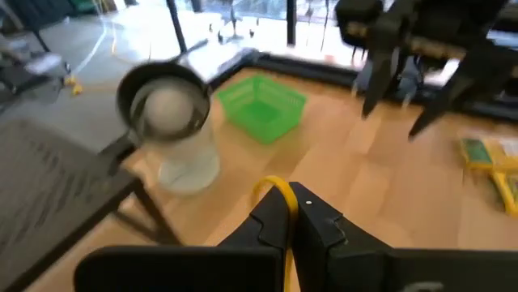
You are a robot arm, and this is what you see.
From this photo, how wide is the basket? Tell me briefly. The width of the basket is 159 mm.
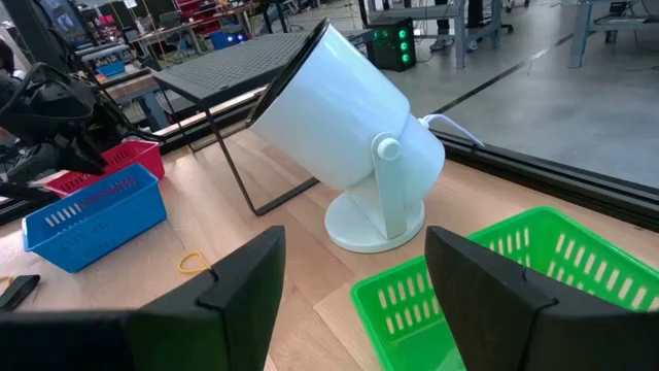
From this photo, how wide is the white cup-like lamp? Tell me briefly. The width of the white cup-like lamp is 98 mm.
